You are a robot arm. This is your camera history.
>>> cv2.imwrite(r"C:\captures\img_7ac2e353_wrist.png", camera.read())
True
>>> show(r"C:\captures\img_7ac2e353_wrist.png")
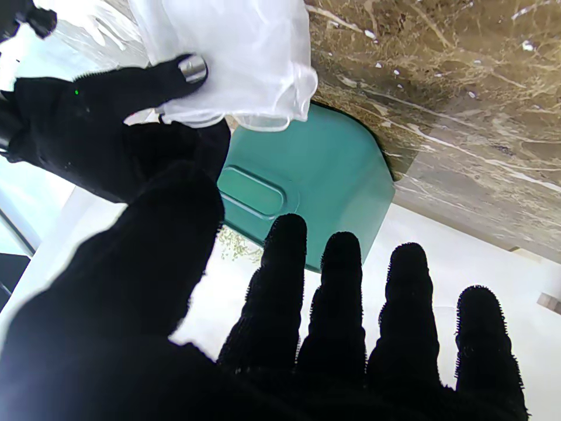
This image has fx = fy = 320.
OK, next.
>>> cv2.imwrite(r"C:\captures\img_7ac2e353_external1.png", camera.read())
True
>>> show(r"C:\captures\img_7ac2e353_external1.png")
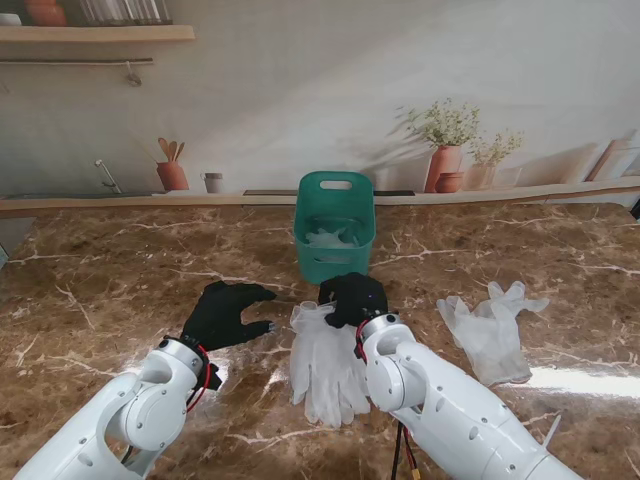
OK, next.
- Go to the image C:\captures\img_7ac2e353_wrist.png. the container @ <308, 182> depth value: 29.1 centimeters
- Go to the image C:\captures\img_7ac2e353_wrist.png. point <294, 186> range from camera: 29.2 centimeters
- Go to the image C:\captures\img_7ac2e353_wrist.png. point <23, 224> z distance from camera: 180.3 centimeters
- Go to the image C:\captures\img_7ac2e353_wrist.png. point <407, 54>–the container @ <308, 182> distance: 14.0 centimeters
